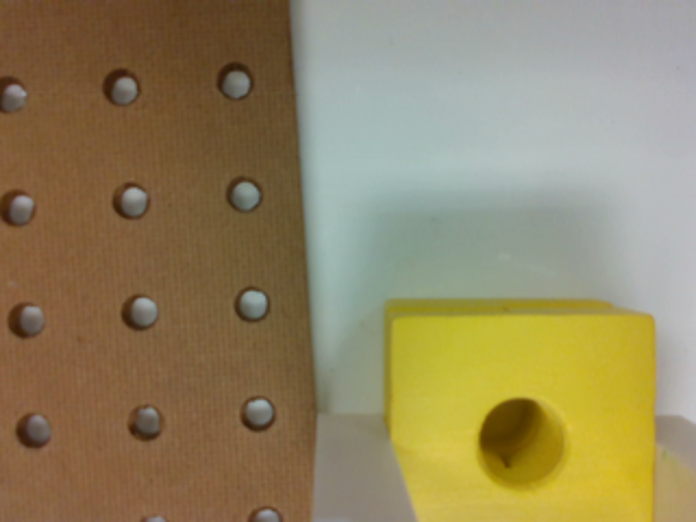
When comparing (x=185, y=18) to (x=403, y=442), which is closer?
(x=403, y=442)

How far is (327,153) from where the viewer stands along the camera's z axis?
0.15m

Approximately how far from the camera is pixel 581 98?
0.506 ft

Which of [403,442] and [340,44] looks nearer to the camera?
[403,442]

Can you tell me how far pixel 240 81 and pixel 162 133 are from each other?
0.02 metres

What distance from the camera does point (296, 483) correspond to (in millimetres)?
154

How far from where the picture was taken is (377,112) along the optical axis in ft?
0.51

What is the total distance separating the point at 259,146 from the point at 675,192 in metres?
0.10

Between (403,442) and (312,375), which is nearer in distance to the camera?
(403,442)

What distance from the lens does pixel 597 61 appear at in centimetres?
15.4

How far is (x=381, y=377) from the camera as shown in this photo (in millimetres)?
156

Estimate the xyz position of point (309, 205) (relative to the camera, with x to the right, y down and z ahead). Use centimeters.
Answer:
(-0.9, -1.3, 15.4)

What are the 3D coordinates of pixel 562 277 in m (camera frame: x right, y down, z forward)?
(0.049, 0.004, 0.156)

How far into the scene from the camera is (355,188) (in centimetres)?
15.4

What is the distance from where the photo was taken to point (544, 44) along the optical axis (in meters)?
0.15

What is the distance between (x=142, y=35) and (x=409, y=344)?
9.1cm

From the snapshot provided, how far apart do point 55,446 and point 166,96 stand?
0.08 metres

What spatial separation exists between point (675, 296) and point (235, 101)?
4.36 inches

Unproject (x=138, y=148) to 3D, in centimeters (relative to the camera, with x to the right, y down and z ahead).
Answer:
(-4.7, -2.5, 15.1)

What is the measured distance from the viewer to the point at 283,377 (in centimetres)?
15.3
